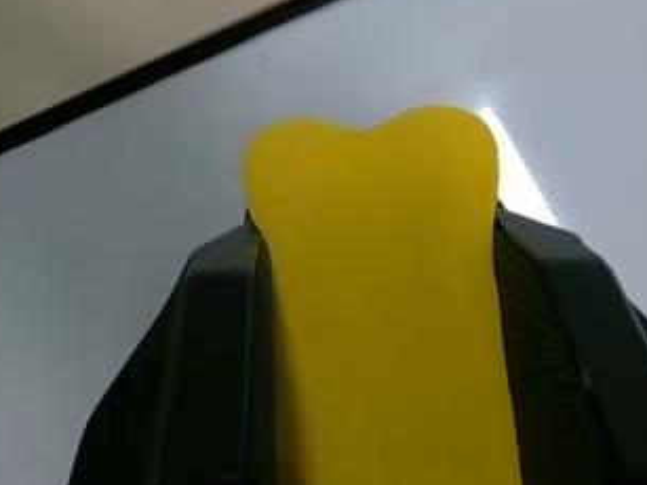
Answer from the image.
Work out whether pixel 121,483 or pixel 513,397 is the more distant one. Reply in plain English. In this photo, of pixel 121,483 and pixel 513,397, the more distant one is pixel 513,397.
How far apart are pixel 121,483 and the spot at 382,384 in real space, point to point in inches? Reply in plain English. A string stretched from pixel 121,483 to the spot at 382,384 would measure 1.3in.
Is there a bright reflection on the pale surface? Yes, there is.
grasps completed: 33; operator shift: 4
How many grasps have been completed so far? 33 grasps.
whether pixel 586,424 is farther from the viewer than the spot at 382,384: no
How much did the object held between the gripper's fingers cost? The photo can't tell me what it cost.
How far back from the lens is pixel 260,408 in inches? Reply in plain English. By my estimate, pixel 260,408 is 2.7in from the camera.
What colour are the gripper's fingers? Black.
